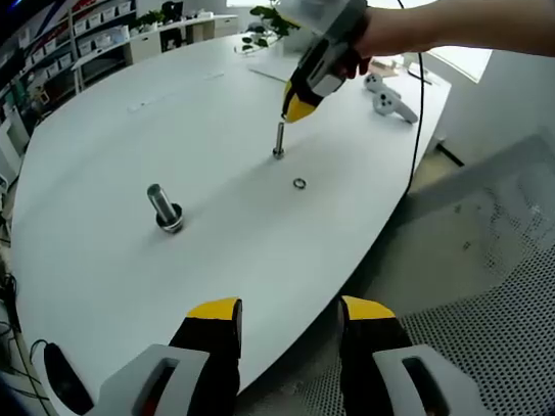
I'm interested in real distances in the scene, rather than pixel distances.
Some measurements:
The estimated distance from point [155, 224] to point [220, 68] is 57.1 cm.
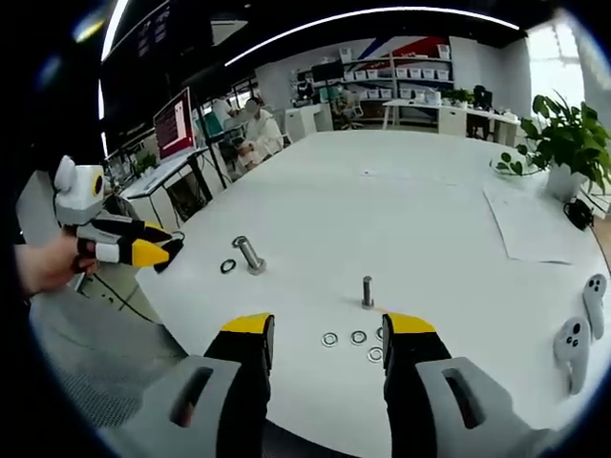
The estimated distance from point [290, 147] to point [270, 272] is 80.2 cm.
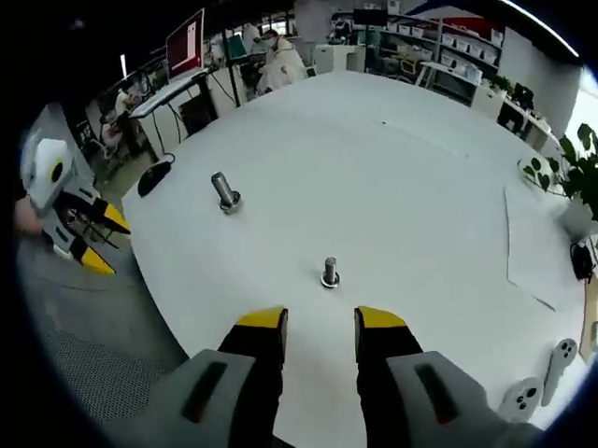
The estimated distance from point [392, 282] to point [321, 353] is 11.3 cm.
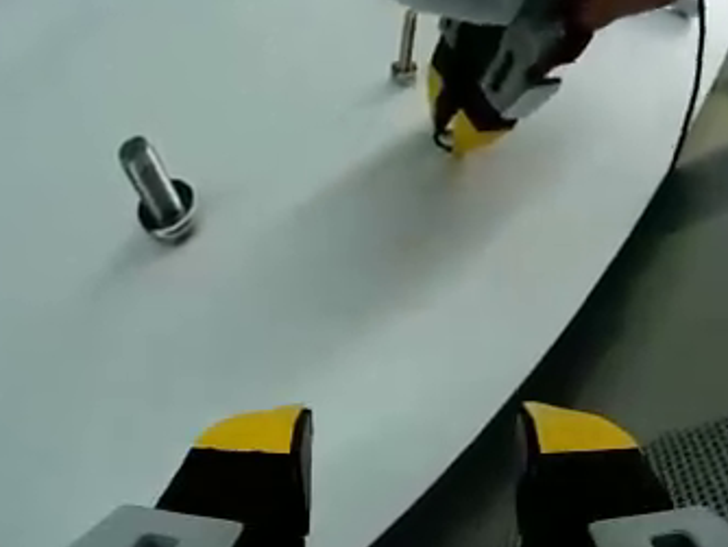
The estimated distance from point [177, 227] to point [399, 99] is 17.5 cm.
